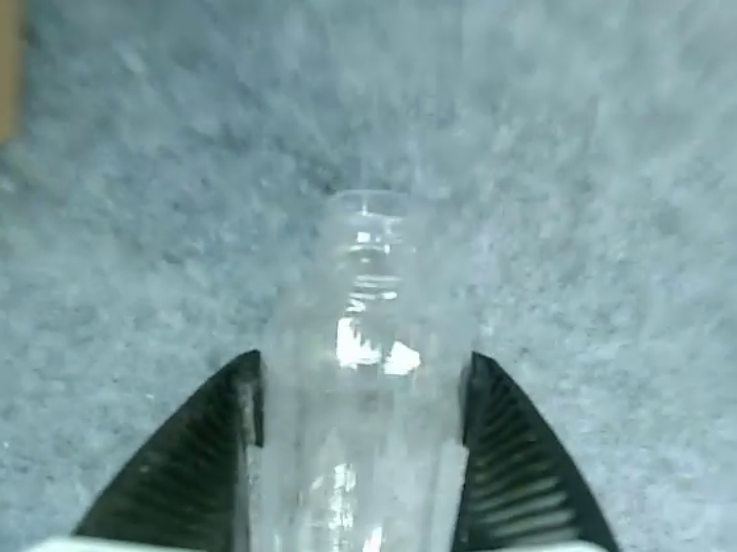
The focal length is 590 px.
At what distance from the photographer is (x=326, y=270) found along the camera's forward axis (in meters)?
0.133

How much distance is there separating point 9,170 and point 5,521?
0.100 metres

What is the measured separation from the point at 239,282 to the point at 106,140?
0.138 ft

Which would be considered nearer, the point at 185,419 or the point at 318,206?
the point at 185,419

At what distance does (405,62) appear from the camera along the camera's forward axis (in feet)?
0.399

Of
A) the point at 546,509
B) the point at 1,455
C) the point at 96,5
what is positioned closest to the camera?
the point at 546,509

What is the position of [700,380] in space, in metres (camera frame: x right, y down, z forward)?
(0.086, 0.027, 0.154)

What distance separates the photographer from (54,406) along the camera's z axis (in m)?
0.154

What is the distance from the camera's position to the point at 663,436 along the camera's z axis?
0.526 feet

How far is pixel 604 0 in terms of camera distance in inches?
4.60

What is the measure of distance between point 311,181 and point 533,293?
5.9 centimetres

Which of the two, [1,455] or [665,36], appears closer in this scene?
[665,36]

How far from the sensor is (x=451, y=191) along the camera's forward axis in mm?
133

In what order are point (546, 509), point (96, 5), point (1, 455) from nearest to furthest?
point (546, 509)
point (96, 5)
point (1, 455)

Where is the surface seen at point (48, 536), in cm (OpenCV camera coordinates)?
(-9.0, 7.3, 17.0)

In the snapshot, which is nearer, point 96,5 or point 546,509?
point 546,509

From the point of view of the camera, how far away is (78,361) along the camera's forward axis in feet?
0.489

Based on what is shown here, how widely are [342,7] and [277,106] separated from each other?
24 millimetres

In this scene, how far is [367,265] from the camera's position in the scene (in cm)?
12.9

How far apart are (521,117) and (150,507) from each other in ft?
0.330

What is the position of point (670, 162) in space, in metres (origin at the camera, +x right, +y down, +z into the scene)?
(0.067, -0.025, 0.130)

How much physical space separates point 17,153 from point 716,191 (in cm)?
15.4

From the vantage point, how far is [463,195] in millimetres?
133
